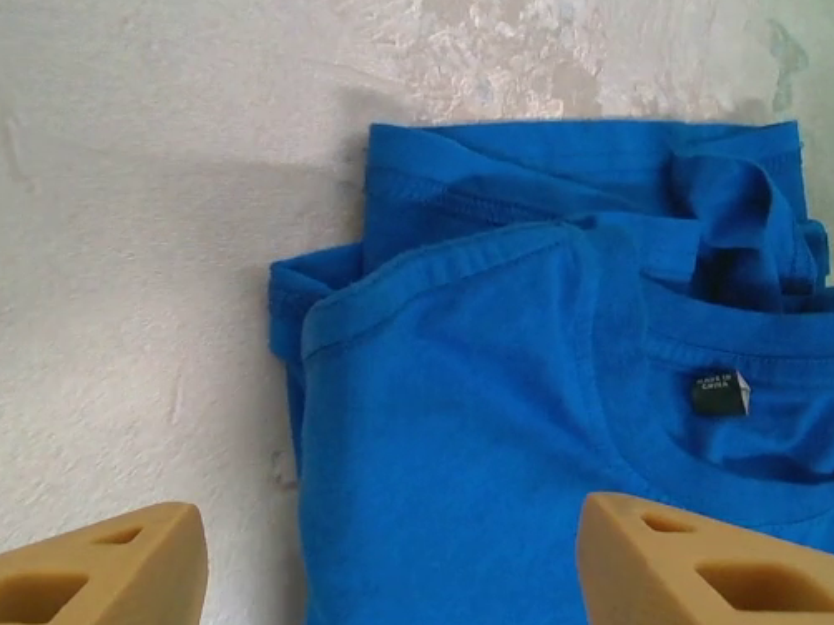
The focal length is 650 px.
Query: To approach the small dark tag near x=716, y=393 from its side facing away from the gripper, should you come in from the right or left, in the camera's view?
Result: right
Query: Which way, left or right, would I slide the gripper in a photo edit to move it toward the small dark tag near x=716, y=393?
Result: right
